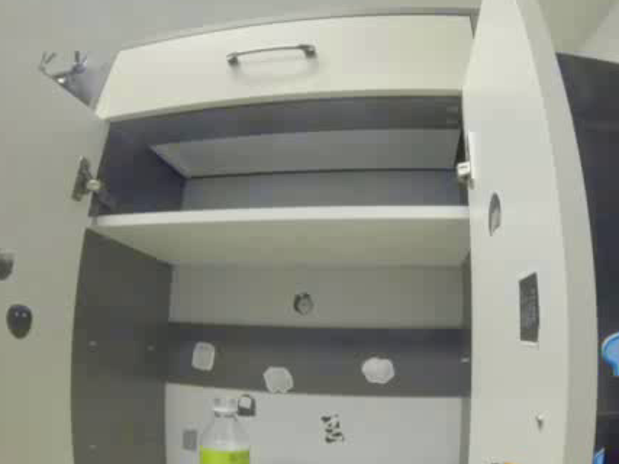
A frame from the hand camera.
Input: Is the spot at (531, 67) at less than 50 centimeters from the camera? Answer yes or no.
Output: Yes
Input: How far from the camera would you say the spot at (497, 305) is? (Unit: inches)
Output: 11.7 inches
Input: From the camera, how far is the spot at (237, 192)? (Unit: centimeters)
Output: 79.1 centimeters
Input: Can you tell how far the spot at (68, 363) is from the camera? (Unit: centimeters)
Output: 47.9 centimeters
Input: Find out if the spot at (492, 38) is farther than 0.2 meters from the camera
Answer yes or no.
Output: Yes
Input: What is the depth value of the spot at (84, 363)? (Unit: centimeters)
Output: 51.4 centimeters
